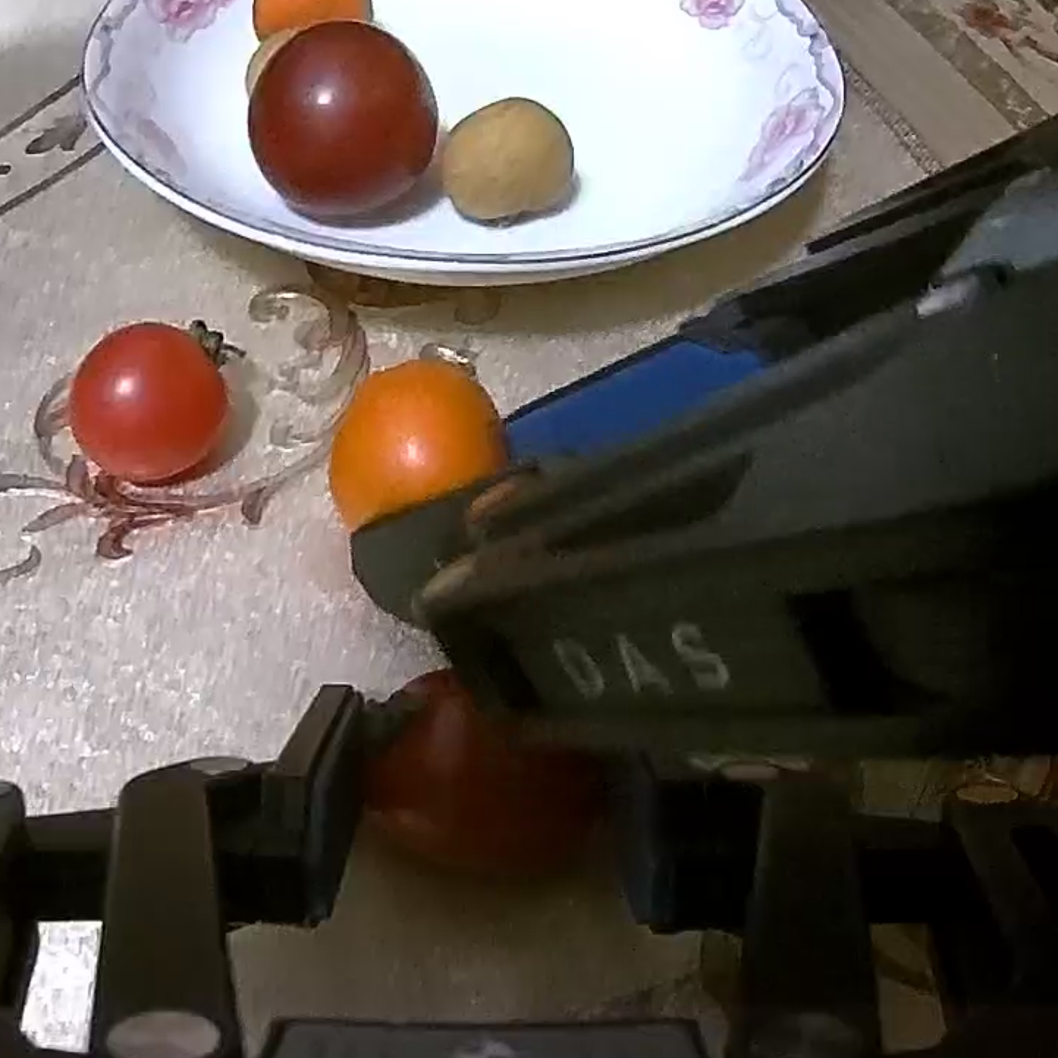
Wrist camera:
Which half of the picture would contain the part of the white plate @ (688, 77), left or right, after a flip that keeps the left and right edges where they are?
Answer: Right.
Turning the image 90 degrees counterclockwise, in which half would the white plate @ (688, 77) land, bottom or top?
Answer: Top.
